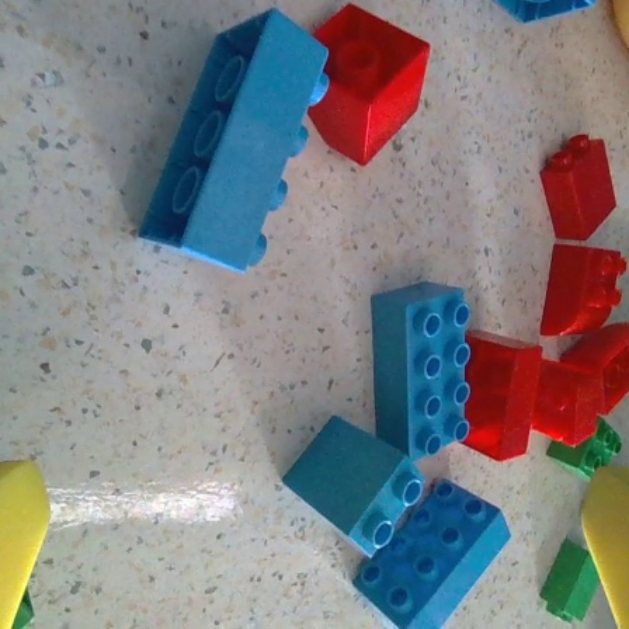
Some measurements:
(1) Of the statements the long blue lego seen at (416,580) is nearer or the blue studded plastic brick seen at (219,186) is nearer, regarding closeness to the lens, which one is an error?
Solution: The long blue lego is nearer.
(2) If the red lego seen at (376,66) started tipping sideways toward the blue studded plastic brick seen at (219,186), which side of the red lego seen at (376,66), left or right as the camera sees it, would need a brace?
Solution: Left.
(3) If the blue studded plastic brick seen at (219,186) were slid straight up to the top edge of the photo, would it still be in the left half?
Solution: Yes.
(4) Would it be correct to say the blue studded plastic brick seen at (219,186) sits farther from the lens than the long blue lego seen at (416,580)?
Solution: No.
(5) Scanning the photo bottom row first and moving up, which gets encountered later, the blue studded plastic brick seen at (219,186) or the red lego seen at (376,66)?
Solution: The red lego.
